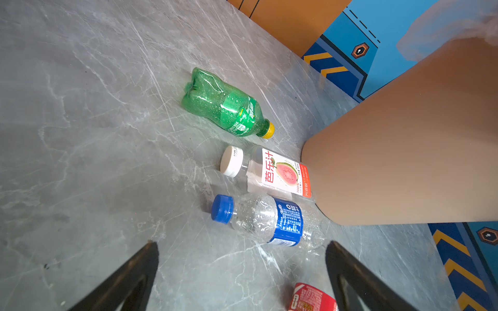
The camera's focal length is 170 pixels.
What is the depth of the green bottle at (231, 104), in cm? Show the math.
True span ≈ 5.8 cm
Edge pixels: (220, 126), (239, 89)
Apparent span = sqrt((239 - 220)^2 + (126 - 89)^2) = 42 px
Distance from the camera = focal length * true span / apparent span = 170 * 5.8 / 42 = 23.5 cm
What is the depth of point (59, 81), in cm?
19.8
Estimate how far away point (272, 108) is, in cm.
38.4
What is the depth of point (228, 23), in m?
0.422
